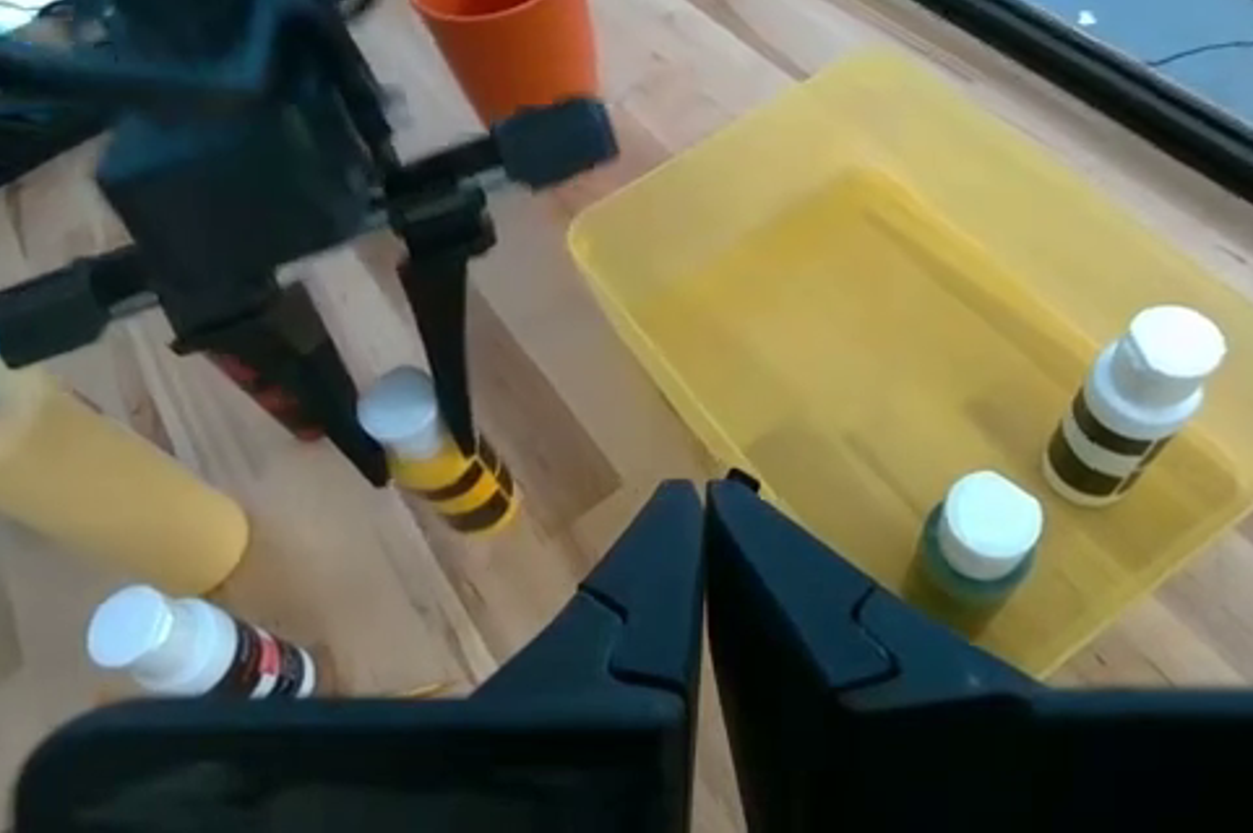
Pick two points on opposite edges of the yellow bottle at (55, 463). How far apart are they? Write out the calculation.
Real size ~ 4.7 cm
Edge pixels: (27, 524), (83, 404)
Apparent size = sqrt((83 - 27)**2 + (524 - 404)**2) = 132 px
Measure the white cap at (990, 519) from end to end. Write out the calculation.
Real size ~ 3.1 cm
Edge pixels: (957, 572), (1013, 484)
Apparent size = sqrt((1013 - 957)**2 + (572 - 484)**2) = 104 px
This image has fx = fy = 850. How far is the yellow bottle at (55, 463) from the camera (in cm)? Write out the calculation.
Distance = focal length * real size / apparent size = 850 * 4.7 / 132 = 30.3 cm
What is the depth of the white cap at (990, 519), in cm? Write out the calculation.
Distance = focal length * real size / apparent size = 850 * 3.1 / 104 = 25.3 cm
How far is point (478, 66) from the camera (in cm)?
40.2
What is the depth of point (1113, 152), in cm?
43.0
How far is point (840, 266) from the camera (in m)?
0.422
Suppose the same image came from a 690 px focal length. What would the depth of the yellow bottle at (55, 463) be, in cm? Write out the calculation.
Distance = focal length * real size / apparent size = 690 * 4.7 / 132 = 24.6 cm
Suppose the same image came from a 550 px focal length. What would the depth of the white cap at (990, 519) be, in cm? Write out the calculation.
Distance = focal length * real size / apparent size = 550 * 3.1 / 104 = 16.4 cm
